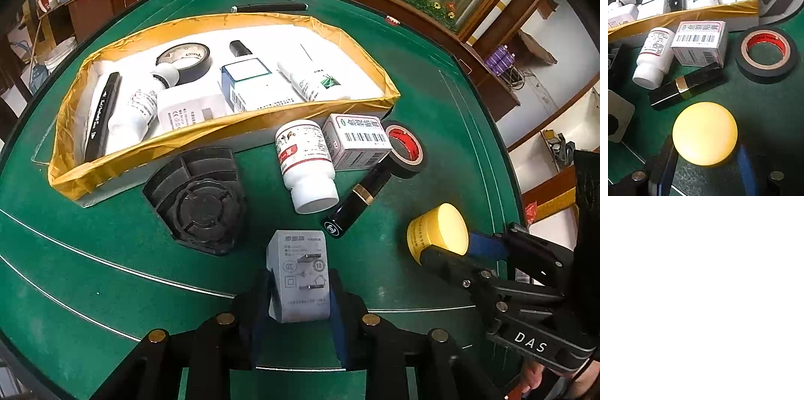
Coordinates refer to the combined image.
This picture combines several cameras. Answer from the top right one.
How wide does the hand have to open to take the yellow jar at (704, 133)?
A. 1.8cm
B. 18.4cm
C. 3.9cm
D. 8.5cm
=> C. 3.9cm
Distance of the yellow jar at (704, 133) from the lens?
A. 17.0cm
B. 44.7cm
C. 10.5cm
D. 27.6cm
=> C. 10.5cm
